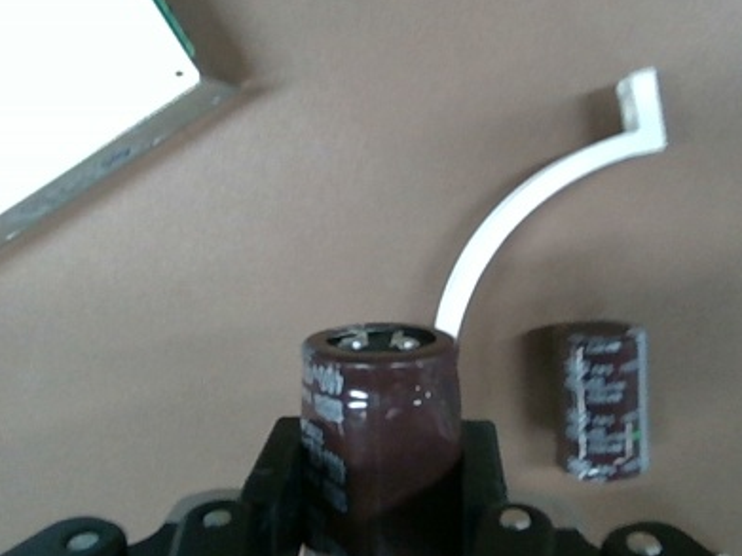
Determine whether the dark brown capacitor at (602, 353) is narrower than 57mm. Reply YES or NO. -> YES
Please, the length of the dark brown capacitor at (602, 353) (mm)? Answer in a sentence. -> The estimated length of the dark brown capacitor at (602, 353) is 50mm.
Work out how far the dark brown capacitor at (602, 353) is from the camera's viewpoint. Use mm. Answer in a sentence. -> From the look of it, the dark brown capacitor at (602, 353) is 229mm from the camera.
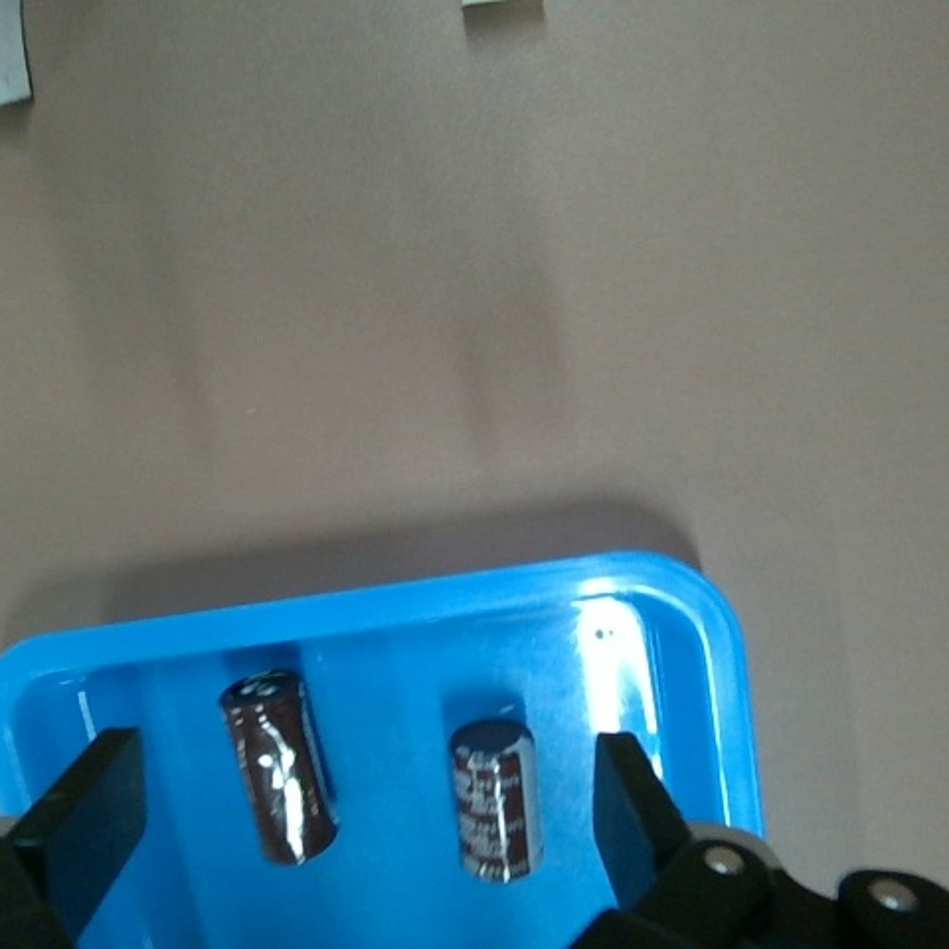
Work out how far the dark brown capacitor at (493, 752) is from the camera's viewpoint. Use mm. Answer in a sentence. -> From the look of it, the dark brown capacitor at (493, 752) is 256mm from the camera.
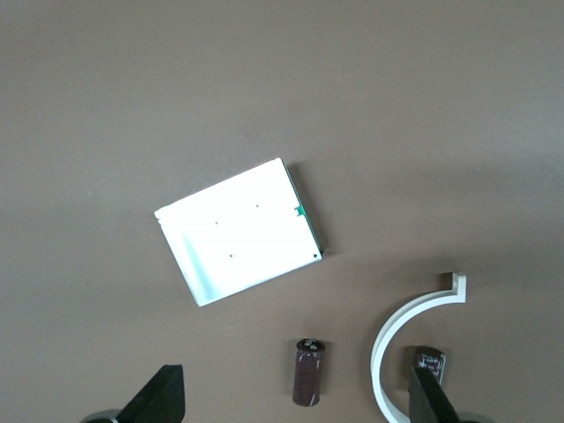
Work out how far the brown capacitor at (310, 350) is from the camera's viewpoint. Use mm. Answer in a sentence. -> From the look of it, the brown capacitor at (310, 350) is 386mm from the camera.
